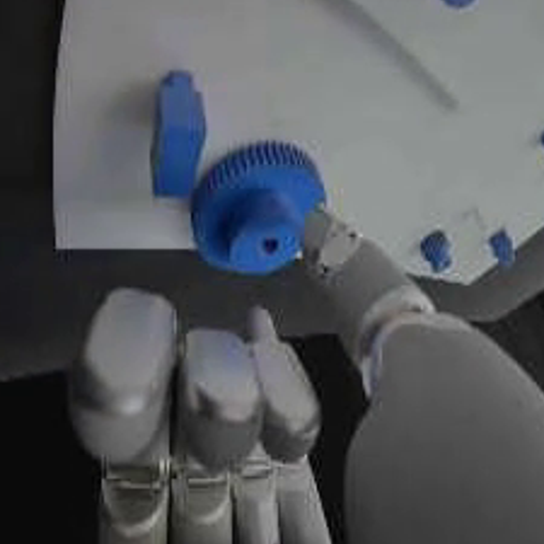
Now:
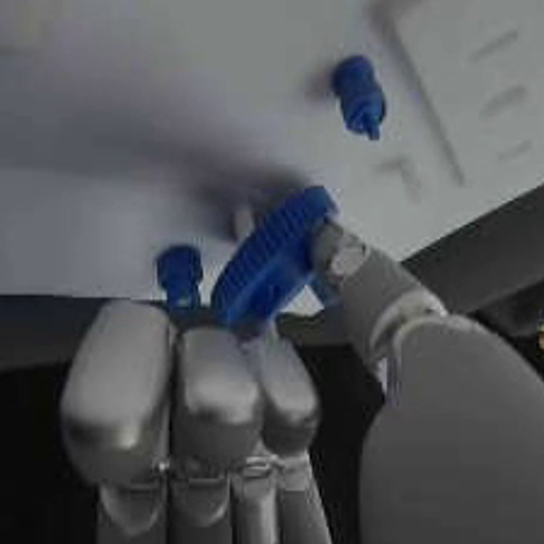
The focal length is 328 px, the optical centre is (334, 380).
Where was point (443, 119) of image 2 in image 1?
out of view
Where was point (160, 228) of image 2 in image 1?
[435, 214]
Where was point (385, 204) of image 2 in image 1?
[537, 198]
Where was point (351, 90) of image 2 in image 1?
out of view
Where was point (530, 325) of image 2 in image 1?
out of view
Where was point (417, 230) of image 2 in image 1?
out of view
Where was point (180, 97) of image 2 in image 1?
[487, 142]
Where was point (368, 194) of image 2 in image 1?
[532, 193]
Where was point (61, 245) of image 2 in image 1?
[382, 220]
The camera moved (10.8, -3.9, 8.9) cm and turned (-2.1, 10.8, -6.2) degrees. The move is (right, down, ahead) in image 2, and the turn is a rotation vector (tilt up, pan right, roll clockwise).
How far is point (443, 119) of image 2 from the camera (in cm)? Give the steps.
Match in image 1: out of view, so can't triangulate
Depth ≈ 10.2 cm
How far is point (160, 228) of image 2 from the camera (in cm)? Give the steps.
Match in image 1: (435, 214)
Lens distortion: too large to triangulate
Depth ≈ 11.7 cm
